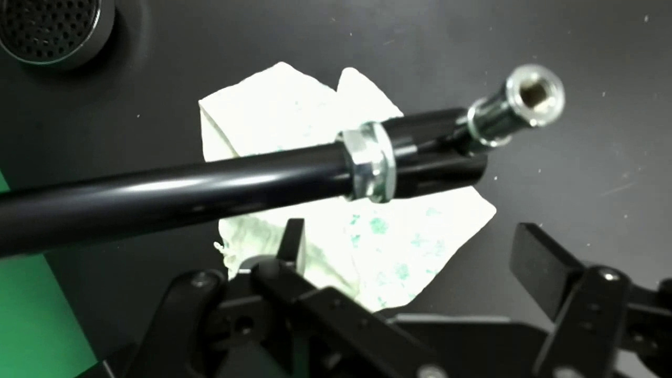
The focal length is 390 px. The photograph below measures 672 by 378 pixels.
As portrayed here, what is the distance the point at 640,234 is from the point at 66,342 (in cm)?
42.8

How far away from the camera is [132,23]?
31.4cm

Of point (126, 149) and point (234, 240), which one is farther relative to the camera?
point (126, 149)

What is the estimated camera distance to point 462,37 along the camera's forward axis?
28.5 centimetres

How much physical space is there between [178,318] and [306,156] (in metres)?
0.062

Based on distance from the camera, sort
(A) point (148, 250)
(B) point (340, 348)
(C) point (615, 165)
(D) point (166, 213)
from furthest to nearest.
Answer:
1. (A) point (148, 250)
2. (C) point (615, 165)
3. (D) point (166, 213)
4. (B) point (340, 348)

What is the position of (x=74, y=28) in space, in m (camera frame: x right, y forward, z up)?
(-0.194, 0.285, 0.121)

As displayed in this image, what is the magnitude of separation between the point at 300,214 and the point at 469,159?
14.4 cm

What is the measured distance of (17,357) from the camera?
26.0 cm

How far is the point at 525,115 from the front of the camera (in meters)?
0.096

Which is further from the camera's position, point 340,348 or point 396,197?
point 396,197

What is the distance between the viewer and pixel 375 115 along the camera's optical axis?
279 mm

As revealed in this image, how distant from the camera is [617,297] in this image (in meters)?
0.099

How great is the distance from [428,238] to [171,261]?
0.652ft

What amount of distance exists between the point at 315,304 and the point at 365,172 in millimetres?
51

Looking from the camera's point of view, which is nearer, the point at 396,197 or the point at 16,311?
the point at 396,197

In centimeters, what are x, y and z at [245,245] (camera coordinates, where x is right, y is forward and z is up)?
(-6.8, 28.5, -4.0)

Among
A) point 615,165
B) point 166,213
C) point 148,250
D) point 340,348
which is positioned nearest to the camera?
point 340,348

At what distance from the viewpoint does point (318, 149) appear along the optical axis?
130 mm

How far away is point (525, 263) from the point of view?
0.490 ft

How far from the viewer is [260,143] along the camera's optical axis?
0.281 m

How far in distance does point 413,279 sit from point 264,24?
0.731 ft

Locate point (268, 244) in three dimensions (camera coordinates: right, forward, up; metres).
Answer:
(-0.051, 0.283, -0.039)
